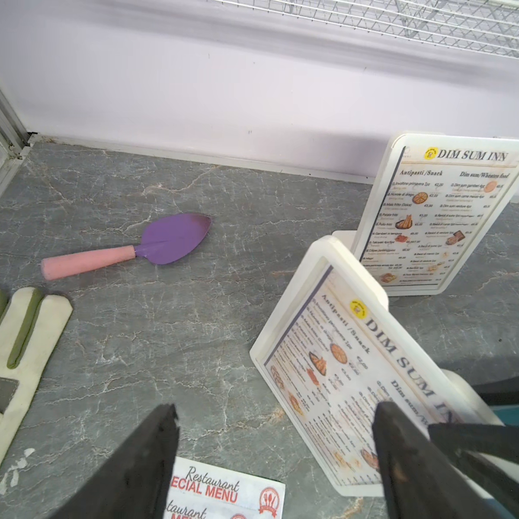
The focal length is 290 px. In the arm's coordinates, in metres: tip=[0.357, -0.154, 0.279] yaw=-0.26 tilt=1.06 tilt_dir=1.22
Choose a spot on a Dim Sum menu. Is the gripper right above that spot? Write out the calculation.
Dim Sum menu: at (336, 364)
Where the gripper would land: (231, 448)
Gap right in the picture ≈ 0.078 m
Gap up in the picture ≈ 0.053 m
Picture right, in the arm's axes = (cos(yaw), sin(yaw)) = (cos(-0.26), sin(-0.26)) = (0.966, -0.257)
Picture up, in the arm's axes = (-sin(yaw), cos(yaw)) = (0.257, 0.966)
Move = gap right × picture right + gap up × picture up = 0.078 × (0.966, -0.257) + 0.053 × (0.257, 0.966) = (0.089, 0.031) m
New position = tip + move = (0.357, -0.154) + (0.089, 0.031) = (0.446, -0.123) m
Distance to move = √(0.089² + 0.031²) = 0.094 m
Lined up (within 0.02 m)? 0.094 ≥ 0.02, so no
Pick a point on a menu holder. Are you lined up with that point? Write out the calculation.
Menu holder: at (446, 184)
Where the gripper would land: (231, 448)
Gap right in the picture ≈ 0.208 m
Gap up in the picture ≈ 0.222 m
Picture right, in the arm's axes = (cos(yaw), sin(yaw)) = (cos(-0.26), sin(-0.26)) = (0.966, -0.257)
Picture up, in the arm's axes = (-sin(yaw), cos(yaw)) = (0.257, 0.966)
Move = gap right × picture right + gap up × picture up = 0.208 × (0.966, -0.257) + 0.222 × (0.257, 0.966) = (0.258, 0.161) m
New position = tip + move = (0.357, -0.154) + (0.258, 0.161) = (0.615, 0.007) m
Distance to move = √(0.258² + 0.161²) = 0.304 m
Lined up (within 0.02 m)? 0.304 ≥ 0.02, so no
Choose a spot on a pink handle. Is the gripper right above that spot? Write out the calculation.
Pink handle: at (82, 262)
Where the gripper would land: (231, 448)
Gap right in the picture ≈ -0.201 m
Gap up in the picture ≈ 0.188 m
Picture right, in the arm's axes = (cos(yaw), sin(yaw)) = (cos(-0.26), sin(-0.26)) = (0.966, -0.257)
Picture up, in the arm's axes = (-sin(yaw), cos(yaw)) = (0.257, 0.966)
Move = gap right × picture right + gap up × picture up = -0.201 × (0.966, -0.257) + 0.188 × (0.257, 0.966) = (-0.146, 0.233) m
New position = tip + move = (0.357, -0.154) + (-0.146, 0.233) = (0.211, 0.079) m
Distance to move = √((-0.146)² + 0.233²) = 0.275 m
Lined up (within 0.02 m)? 0.275 ≥ 0.02, so no
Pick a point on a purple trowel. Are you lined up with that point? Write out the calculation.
Purple trowel: at (172, 236)
Where the gripper would land: (231, 448)
Gap right in the picture ≈ -0.102 m
Gap up in the picture ≈ 0.245 m
Picture right, in the arm's axes = (cos(yaw), sin(yaw)) = (cos(-0.26), sin(-0.26)) = (0.966, -0.257)
Picture up, in the arm's axes = (-sin(yaw), cos(yaw)) = (0.257, 0.966)
Move = gap right × picture right + gap up × picture up = -0.102 × (0.966, -0.257) + 0.245 × (0.257, 0.966) = (-0.036, 0.263) m
New position = tip + move = (0.357, -0.154) + (-0.036, 0.263) = (0.321, 0.109) m
Distance to move = √((-0.036)² + 0.263²) = 0.265 m
Lined up (within 0.02 m)? 0.265 ≥ 0.02, so no
